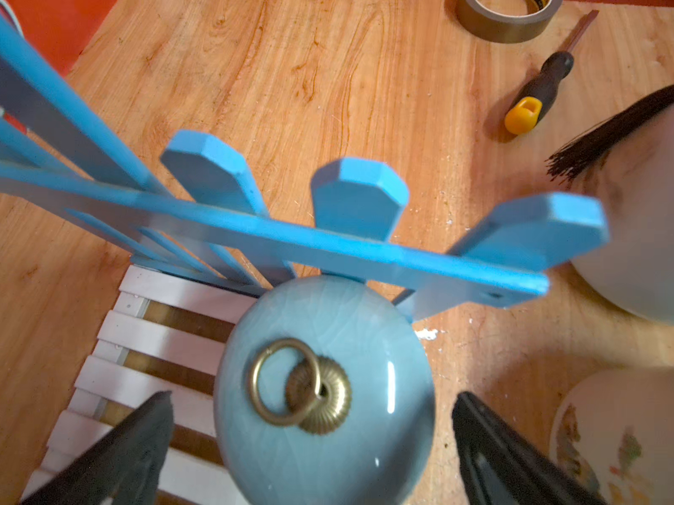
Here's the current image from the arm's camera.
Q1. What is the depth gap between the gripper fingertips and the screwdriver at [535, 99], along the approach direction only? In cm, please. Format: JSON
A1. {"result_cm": 20.4}

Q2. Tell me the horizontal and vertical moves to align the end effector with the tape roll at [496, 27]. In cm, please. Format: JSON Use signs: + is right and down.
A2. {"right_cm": 19.7, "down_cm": -14.5}

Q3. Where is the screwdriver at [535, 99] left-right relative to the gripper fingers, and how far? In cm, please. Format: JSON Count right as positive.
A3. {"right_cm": 19.3}

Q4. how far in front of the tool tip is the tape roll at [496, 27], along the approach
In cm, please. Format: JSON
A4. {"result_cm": 29.9}

